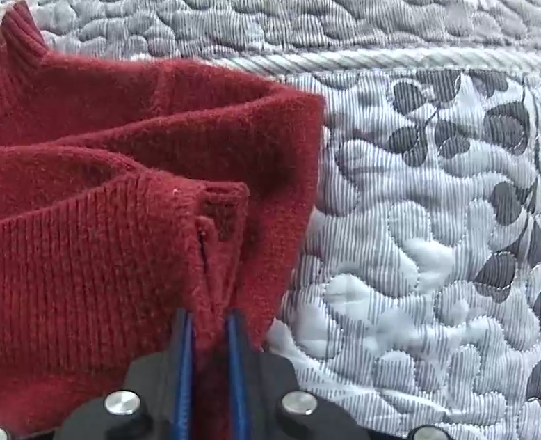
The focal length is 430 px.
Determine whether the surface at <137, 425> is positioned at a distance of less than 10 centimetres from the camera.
Yep.

